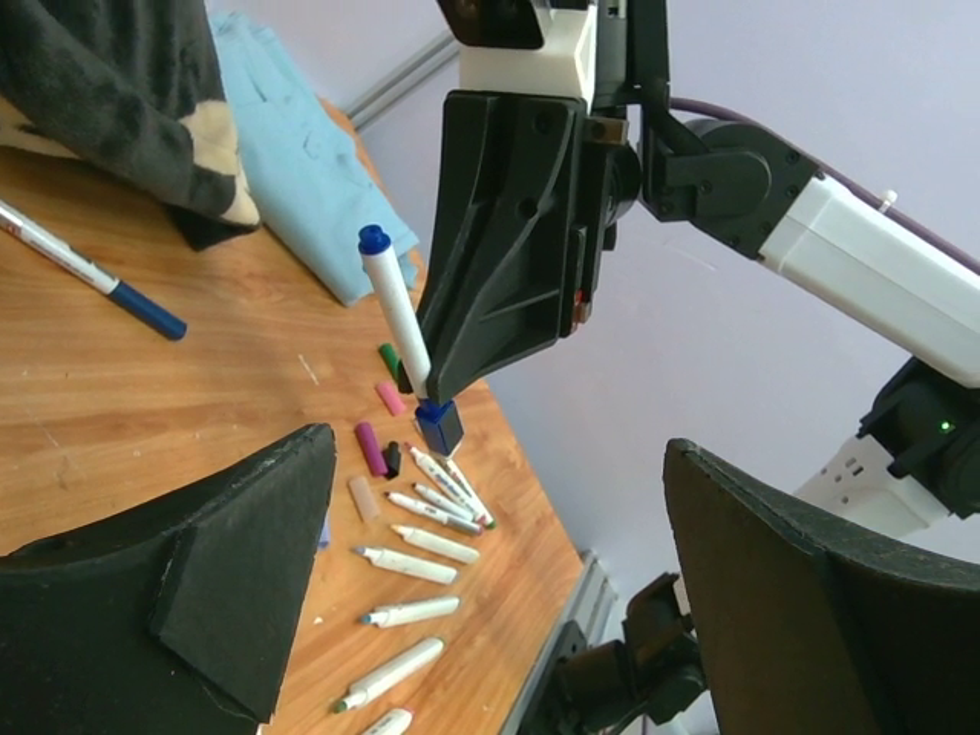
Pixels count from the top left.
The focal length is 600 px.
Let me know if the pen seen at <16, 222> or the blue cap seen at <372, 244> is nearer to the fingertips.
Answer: the blue cap
